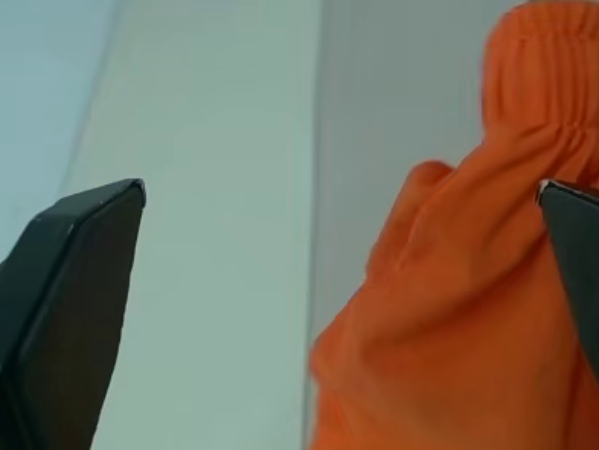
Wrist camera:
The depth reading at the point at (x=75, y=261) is 0.071 meters.
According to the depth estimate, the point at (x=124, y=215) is 0.091 meters from the camera.
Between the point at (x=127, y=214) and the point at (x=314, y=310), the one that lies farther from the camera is the point at (x=314, y=310).
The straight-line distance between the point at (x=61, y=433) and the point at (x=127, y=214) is 0.034 meters.
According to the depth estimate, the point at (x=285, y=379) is 0.378 meters from the camera.
